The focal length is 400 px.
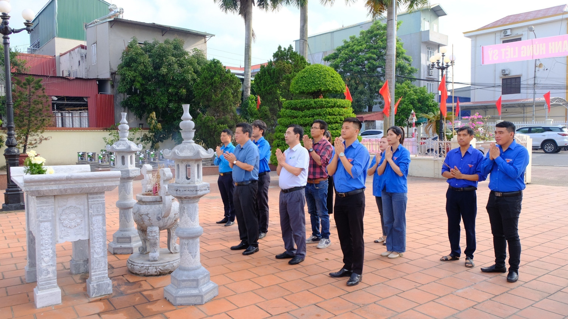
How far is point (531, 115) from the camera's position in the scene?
98.9 feet

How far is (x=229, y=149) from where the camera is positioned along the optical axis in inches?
264

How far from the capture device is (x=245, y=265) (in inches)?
188

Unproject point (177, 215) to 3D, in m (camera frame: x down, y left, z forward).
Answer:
(0.64, 1.23, 4.61)

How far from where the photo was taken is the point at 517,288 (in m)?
3.99

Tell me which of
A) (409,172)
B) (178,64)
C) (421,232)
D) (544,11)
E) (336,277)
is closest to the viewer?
(336,277)

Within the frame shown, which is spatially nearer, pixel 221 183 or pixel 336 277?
pixel 336 277

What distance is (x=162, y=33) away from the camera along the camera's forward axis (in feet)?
67.5

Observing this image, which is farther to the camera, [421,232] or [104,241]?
[421,232]

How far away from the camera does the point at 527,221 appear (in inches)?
272

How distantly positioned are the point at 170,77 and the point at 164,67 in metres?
0.50

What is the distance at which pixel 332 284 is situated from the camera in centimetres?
416

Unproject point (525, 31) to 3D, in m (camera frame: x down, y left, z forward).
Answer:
(-9.60, -18.09, 30.12)

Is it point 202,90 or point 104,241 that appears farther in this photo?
point 202,90

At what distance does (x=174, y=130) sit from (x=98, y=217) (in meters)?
16.2

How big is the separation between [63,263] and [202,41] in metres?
19.0

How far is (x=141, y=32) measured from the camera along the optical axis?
19.9 meters

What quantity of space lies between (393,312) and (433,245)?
2.36 meters

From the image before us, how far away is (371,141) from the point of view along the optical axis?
50.9 ft

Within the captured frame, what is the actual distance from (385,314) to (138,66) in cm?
1736

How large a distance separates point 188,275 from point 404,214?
8.78 ft

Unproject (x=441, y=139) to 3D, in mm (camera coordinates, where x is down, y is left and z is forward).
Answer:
(-932, -7208, 18438)

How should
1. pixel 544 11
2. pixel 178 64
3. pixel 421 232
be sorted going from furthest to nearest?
pixel 544 11 → pixel 178 64 → pixel 421 232
